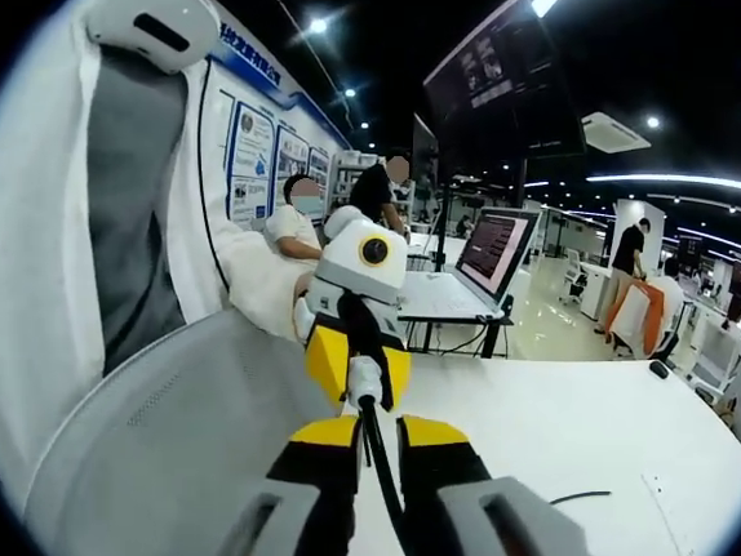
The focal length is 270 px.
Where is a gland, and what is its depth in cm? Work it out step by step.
Location: (365, 381)
Edges: (347, 382), (381, 384)
Span in the image = √((381 - 347)² + (384 - 382)²) = 34 px
Actual span ≈ 1.9 cm
Depth = focal length · actual span / span in the image = 270 · 1.9 / 34 = 15.1 cm
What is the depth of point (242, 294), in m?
0.281
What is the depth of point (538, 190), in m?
4.321
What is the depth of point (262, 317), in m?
0.288
